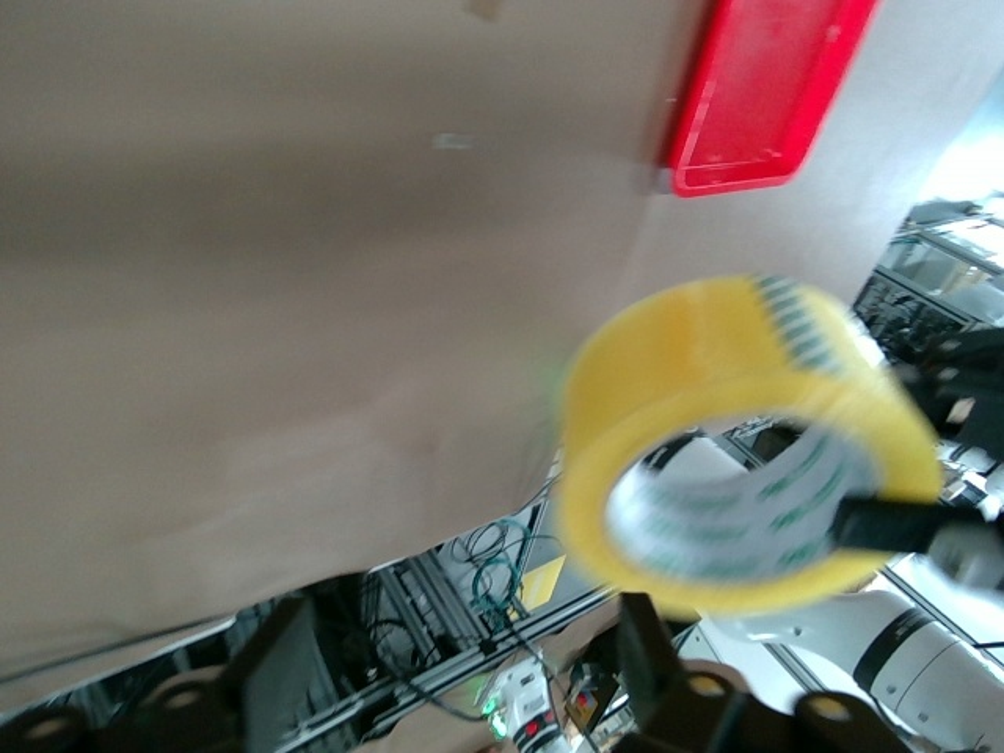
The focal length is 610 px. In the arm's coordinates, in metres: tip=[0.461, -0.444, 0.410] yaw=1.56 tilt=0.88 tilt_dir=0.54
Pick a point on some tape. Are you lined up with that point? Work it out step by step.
Tape: pixel (730, 349)
Spot straight below the gripper: (155, 107)
Error right in the image ≈ 0.157 m
Error up in the image ≈ -0.019 m
Image right, in the arm's axes = (cos(yaw), sin(yaw)) = (cos(1.56), sin(1.56)) = (0.011, 1.000)
Image up, in the arm's axes = (-sin(yaw), cos(yaw)) = (-1.000, 0.011)
Move = error right × image right + error up × image up = 0.157 × (0.011, 1.000) + (-0.019) × (-1.000, 0.011) = (0.021, 0.157) m
Target = tip + move = (0.461, -0.444) + (0.021, 0.157) = (0.482, -0.287) m
Length of the move = √(0.021² + 0.157²) = 0.158 m
Lined up (within 0.02 m)? 0.158 ≥ 0.02, so no
